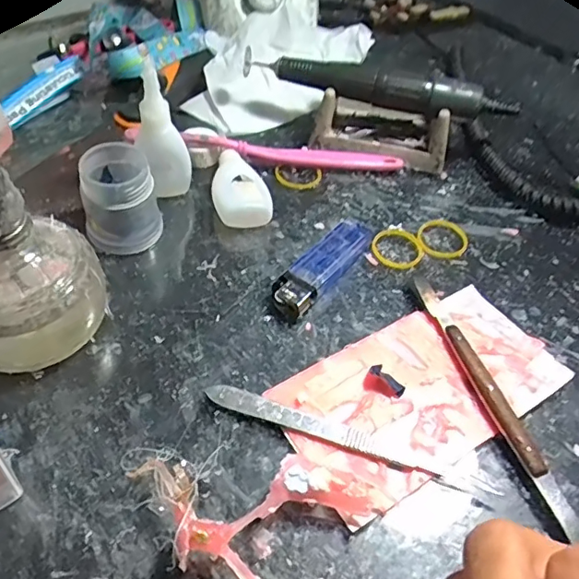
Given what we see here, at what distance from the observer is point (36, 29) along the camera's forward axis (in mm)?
498

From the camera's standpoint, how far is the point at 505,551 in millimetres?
131

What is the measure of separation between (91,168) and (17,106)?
0.15m

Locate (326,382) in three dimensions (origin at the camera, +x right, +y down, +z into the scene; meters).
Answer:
(0.019, 0.046, 0.269)

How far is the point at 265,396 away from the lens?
0.26m

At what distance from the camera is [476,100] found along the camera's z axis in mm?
372

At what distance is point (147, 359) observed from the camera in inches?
10.85

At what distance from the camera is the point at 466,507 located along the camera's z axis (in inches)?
9.38

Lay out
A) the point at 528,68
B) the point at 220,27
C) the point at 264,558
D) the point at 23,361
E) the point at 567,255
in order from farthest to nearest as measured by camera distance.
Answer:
the point at 528,68 → the point at 220,27 → the point at 567,255 → the point at 23,361 → the point at 264,558

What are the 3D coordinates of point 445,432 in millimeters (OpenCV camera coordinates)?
(74, 68, 256)

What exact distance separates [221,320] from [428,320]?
0.11 meters

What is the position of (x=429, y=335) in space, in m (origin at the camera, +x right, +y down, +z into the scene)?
(0.076, 0.025, 0.292)

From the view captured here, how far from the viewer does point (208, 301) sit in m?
0.30

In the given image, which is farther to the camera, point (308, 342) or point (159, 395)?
point (308, 342)

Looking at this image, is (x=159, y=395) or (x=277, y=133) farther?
(x=277, y=133)

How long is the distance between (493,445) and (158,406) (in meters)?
0.16

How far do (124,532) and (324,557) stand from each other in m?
0.08

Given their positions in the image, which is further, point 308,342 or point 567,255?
point 567,255

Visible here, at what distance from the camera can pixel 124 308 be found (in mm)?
295

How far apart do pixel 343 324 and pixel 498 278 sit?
0.11m

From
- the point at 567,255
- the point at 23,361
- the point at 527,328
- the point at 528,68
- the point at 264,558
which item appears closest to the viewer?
the point at 264,558

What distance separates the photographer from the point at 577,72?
1.736 feet

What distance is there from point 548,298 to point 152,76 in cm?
26.3
